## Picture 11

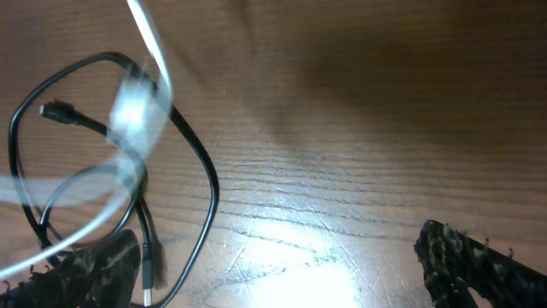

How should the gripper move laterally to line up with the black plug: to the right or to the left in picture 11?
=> left
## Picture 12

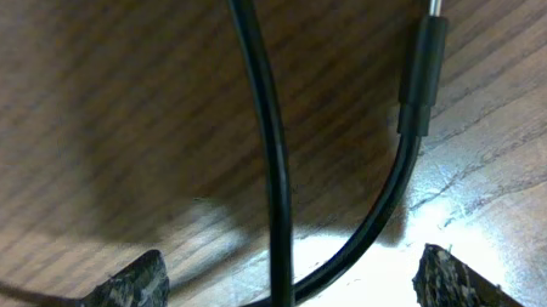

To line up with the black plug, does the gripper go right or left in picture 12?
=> right
